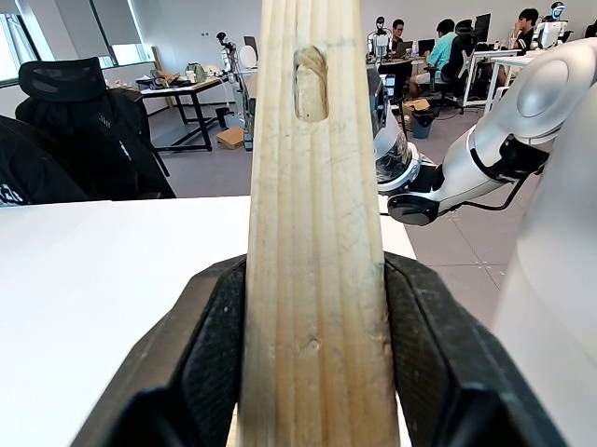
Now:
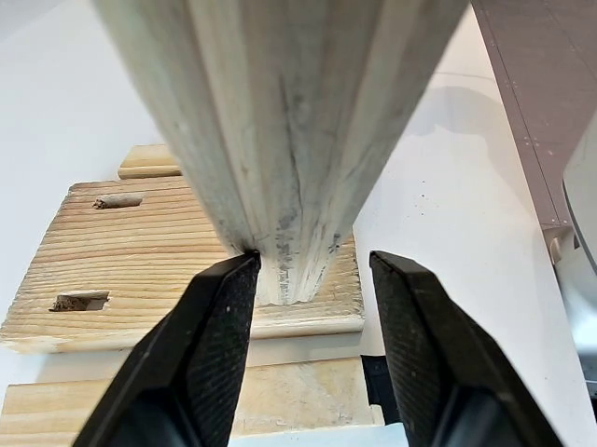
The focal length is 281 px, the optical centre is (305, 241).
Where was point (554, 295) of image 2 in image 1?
out of view
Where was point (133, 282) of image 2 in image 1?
out of view
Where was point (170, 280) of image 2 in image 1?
out of view
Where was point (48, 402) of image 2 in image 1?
out of view
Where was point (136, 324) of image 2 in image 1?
out of view
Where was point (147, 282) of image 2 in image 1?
out of view
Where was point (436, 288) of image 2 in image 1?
on the gripper
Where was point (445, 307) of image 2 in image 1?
on the gripper
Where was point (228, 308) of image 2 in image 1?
on the gripper
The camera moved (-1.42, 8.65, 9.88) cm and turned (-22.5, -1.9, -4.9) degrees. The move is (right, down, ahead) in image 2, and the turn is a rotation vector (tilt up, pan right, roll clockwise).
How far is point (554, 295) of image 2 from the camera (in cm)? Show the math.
Match in image 1: out of view, so can't triangulate
Depth by eye: about 21.0 cm
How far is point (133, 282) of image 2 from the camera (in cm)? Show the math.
Match in image 1: out of view, so can't triangulate
Depth by eye: about 17.3 cm
